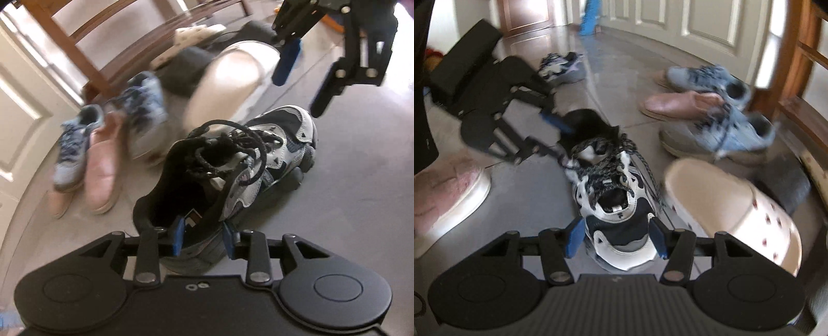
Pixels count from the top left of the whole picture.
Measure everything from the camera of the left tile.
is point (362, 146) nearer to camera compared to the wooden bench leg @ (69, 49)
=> Yep.
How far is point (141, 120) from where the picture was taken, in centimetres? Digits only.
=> 29.4
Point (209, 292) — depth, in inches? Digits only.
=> 2.0
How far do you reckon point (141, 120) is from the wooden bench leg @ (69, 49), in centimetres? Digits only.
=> 31.9
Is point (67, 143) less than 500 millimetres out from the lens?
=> Yep.
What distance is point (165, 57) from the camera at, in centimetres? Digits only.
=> 43.9
